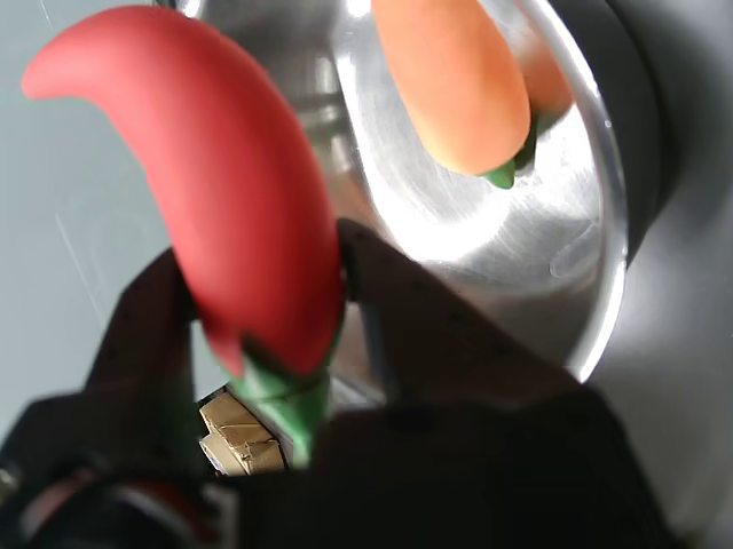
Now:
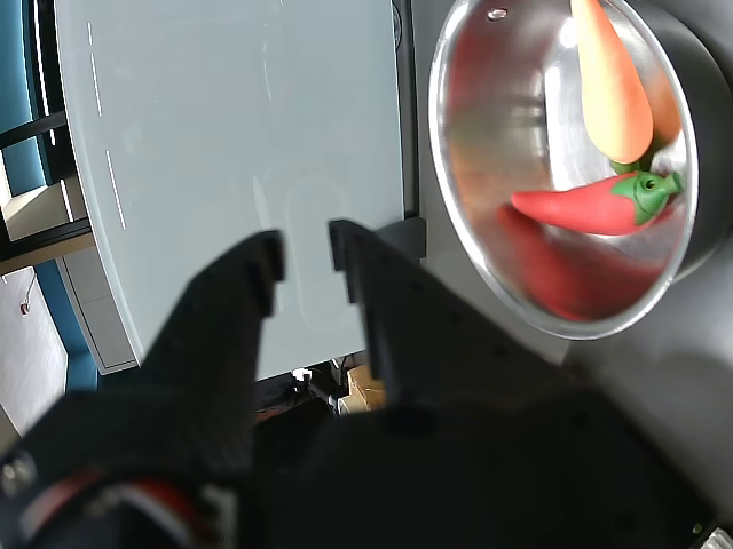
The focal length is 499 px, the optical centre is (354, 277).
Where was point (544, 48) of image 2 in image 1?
[329, 21]
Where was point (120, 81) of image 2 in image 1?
out of view
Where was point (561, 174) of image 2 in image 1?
[379, 186]
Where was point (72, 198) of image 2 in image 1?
out of view
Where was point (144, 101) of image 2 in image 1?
out of view
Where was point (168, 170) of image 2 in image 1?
out of view
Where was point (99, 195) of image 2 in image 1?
out of view
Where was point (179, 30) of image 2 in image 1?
out of view
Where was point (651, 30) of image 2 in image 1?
out of view
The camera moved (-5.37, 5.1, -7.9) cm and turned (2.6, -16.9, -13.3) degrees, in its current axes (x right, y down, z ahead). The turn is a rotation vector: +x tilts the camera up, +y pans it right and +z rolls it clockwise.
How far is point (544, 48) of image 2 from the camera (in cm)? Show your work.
Match in image 1: (329, 21)
Lens distortion: too large to triangulate
Depth by eye ≈ 30.2 cm
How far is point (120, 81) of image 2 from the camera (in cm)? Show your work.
Match in image 1: out of view, so can't triangulate
Depth by eye ≈ 43.0 cm
